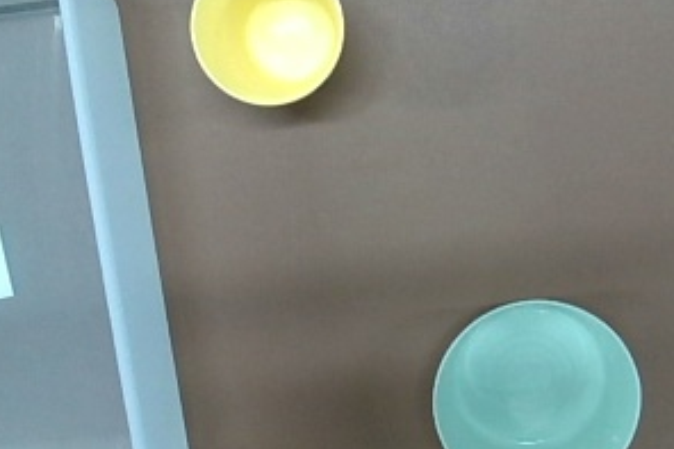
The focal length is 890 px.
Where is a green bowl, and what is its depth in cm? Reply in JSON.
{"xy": [538, 388], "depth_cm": 55.8}
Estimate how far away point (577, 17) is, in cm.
51.5
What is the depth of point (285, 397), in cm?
55.8
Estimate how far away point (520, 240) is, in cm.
54.0
